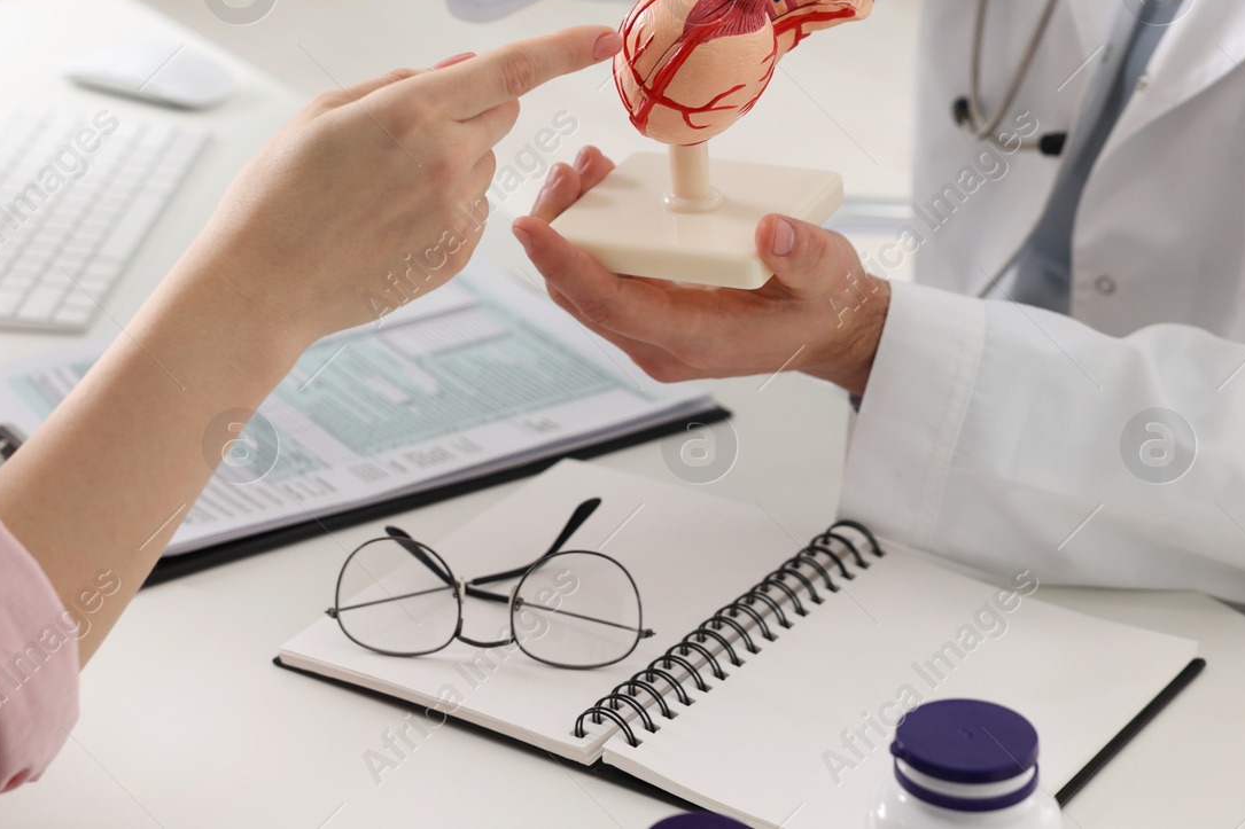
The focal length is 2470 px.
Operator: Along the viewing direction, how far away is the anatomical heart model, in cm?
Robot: 95.6cm
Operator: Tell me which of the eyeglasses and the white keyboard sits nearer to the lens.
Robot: The eyeglasses
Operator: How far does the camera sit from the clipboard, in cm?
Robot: 102.1cm
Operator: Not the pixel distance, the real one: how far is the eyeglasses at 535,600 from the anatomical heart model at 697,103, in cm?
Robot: 20.0cm
